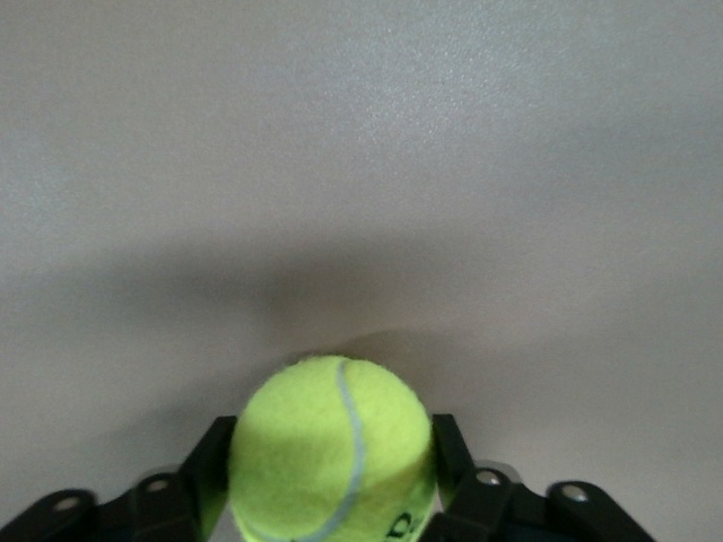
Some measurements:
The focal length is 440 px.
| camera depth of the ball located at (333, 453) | 11.9 cm |
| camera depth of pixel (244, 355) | 16.5 cm |
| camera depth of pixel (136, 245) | 15.5 cm |
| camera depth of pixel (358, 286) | 16.0 cm |
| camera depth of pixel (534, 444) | 17.5 cm |
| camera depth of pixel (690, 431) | 17.4 cm |
